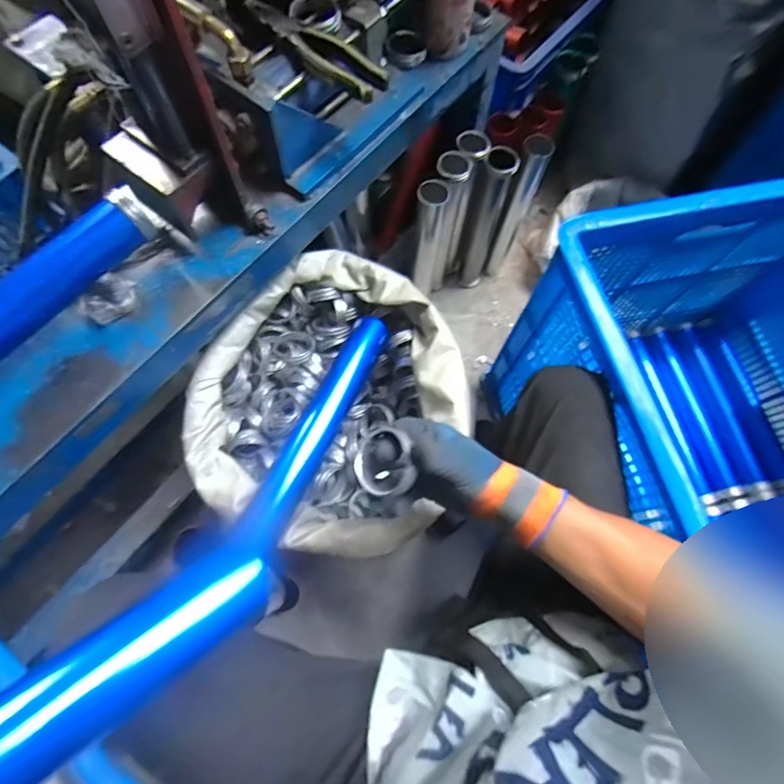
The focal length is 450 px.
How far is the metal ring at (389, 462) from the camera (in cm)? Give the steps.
Opposite edges: (384, 425), (384, 496)
Physical size: about 6.2 cm
Size in the image = 496 - 425 = 71 px
Distance = focal length * physical size / size in the image = 450 * 6.2 / 71 = 39.3 cm
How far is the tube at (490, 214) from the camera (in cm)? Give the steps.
Opposite edges: (507, 146), (460, 285)
Physical size: about 30.5 cm
Size in the image = sqrt((507 - 460)^2 + (285 - 146)^2) = 147 px
Distance = focal length * physical size / size in the image = 450 * 30.5 / 147 = 93.4 cm
